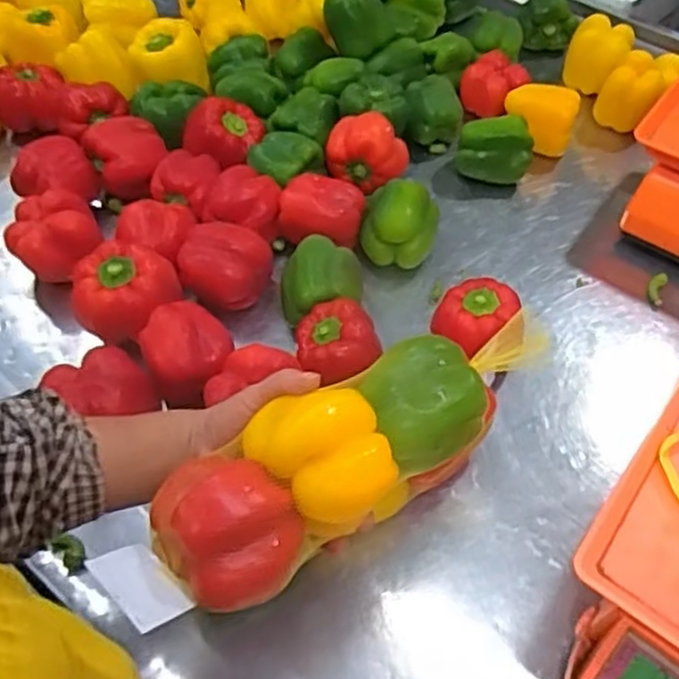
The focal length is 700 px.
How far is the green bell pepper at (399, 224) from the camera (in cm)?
76.0
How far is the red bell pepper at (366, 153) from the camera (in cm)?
80.2
